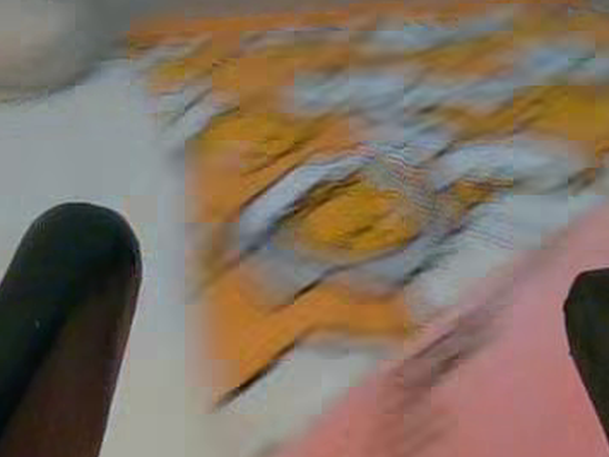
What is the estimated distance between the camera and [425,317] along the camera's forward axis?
42.9cm

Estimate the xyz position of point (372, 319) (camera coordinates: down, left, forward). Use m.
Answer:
(0.056, -0.041, 0.427)

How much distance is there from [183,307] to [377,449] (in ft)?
0.990

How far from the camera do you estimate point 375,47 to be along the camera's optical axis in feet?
3.234

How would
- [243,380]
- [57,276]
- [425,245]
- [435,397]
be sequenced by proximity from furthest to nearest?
[425,245] > [243,380] > [435,397] > [57,276]

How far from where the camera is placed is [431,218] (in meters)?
0.544

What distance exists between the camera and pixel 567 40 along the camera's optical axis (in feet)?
3.226

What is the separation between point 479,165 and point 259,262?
249 millimetres

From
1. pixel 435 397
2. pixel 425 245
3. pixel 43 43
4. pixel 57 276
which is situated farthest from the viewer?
pixel 43 43

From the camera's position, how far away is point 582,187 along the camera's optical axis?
587mm

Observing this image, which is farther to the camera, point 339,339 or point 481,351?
point 339,339

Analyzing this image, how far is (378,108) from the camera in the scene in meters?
0.769

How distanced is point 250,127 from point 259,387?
40.3cm

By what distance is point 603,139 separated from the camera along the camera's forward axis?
0.677 metres

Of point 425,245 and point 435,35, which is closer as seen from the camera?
point 425,245

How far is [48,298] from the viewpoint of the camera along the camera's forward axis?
0.076 metres

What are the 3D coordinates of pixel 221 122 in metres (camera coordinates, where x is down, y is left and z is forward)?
(-0.114, 0.090, 0.751)

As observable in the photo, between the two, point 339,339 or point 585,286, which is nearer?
point 585,286

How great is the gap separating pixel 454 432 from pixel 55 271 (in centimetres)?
12.4

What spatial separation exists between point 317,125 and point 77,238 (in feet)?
2.106

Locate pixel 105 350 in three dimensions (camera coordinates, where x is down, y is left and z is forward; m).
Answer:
(0.016, 0.026, 0.090)

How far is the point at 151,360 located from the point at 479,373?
28.4cm

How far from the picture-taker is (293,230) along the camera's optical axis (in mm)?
528
